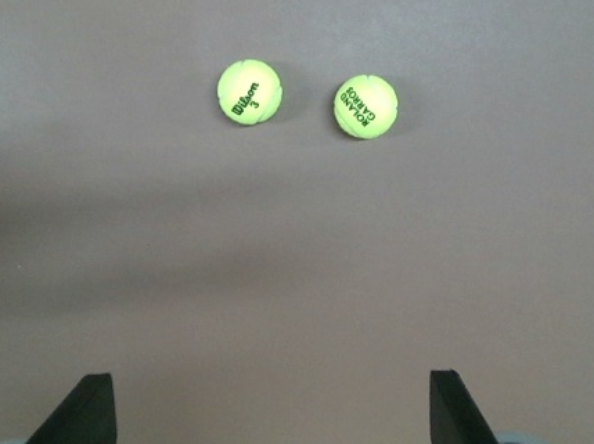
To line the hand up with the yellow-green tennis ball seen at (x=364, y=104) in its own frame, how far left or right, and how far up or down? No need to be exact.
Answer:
right by 7 centimeters, then up by 10 centimeters
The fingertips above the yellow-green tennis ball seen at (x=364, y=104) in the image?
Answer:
no
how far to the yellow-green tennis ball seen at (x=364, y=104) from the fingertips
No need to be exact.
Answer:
about 42 centimeters
